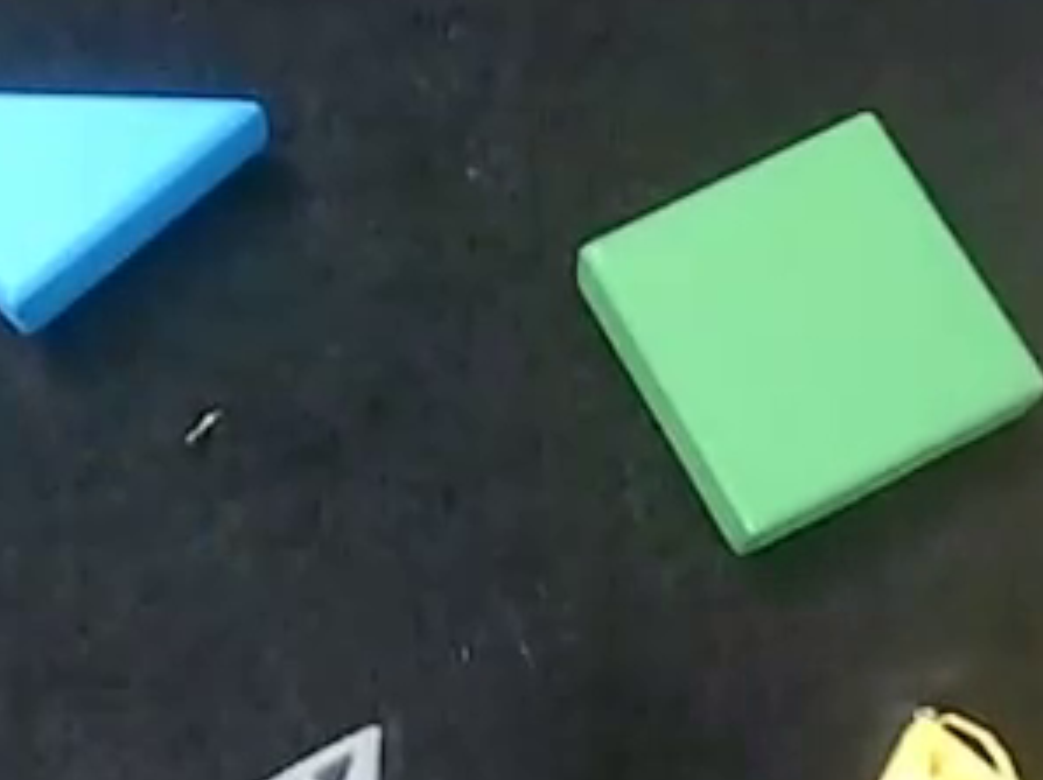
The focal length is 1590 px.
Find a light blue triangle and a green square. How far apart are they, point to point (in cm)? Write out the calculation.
Light blue triangle: at (47, 183), depth ≈ 16.4 cm
Green square: at (810, 320), depth ≈ 15.9 cm
Offset across the image ≈ 7.9 cm
Depth offset = 16.4 - 15.9 = 0.5 cm
Total distance = √(offset across the image² + depth offset²) = √(7.9² + 0.5²) = 7.9 cm
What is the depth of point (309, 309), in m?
0.17
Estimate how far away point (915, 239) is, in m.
0.16
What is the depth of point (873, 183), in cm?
16.3
